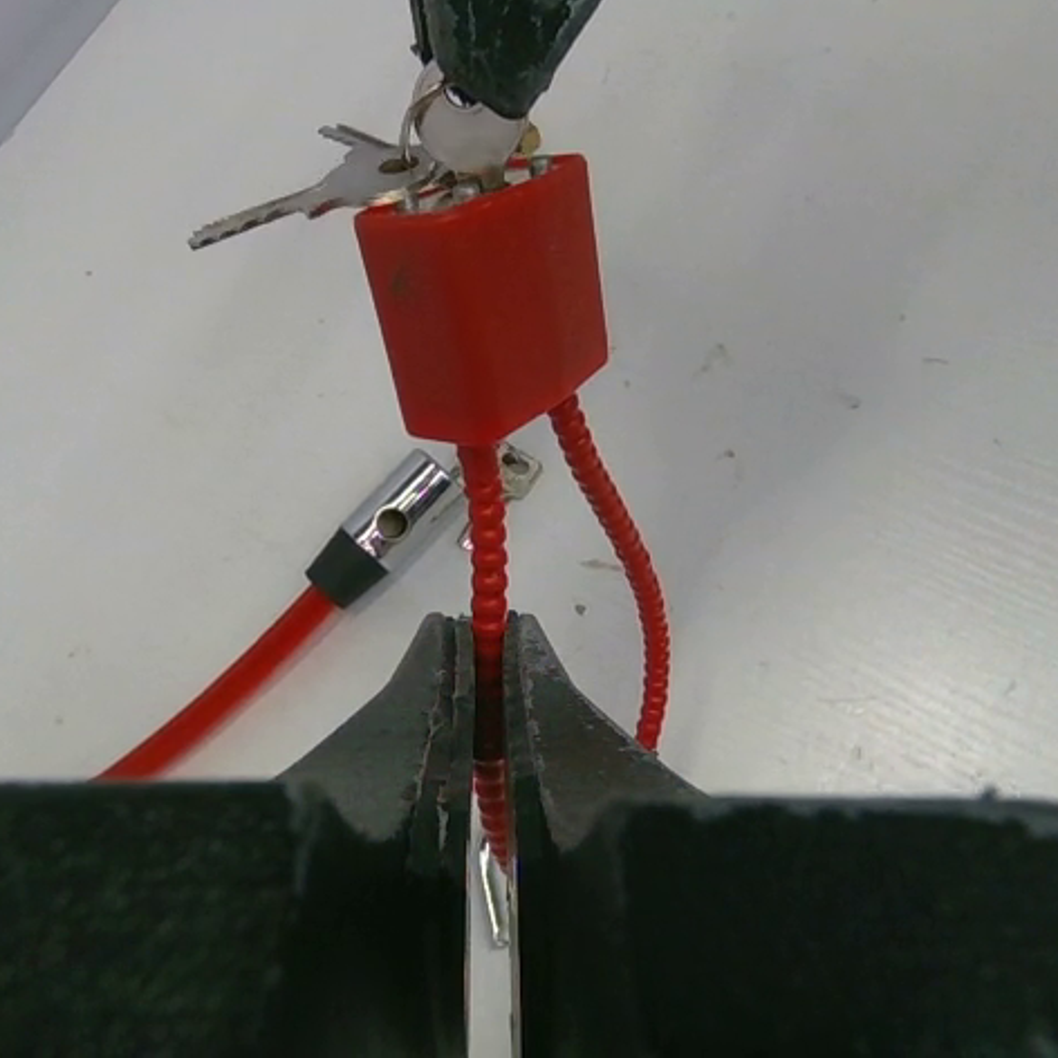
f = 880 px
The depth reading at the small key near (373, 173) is 4.7 inches.
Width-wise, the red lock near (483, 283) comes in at 1.2 inches.
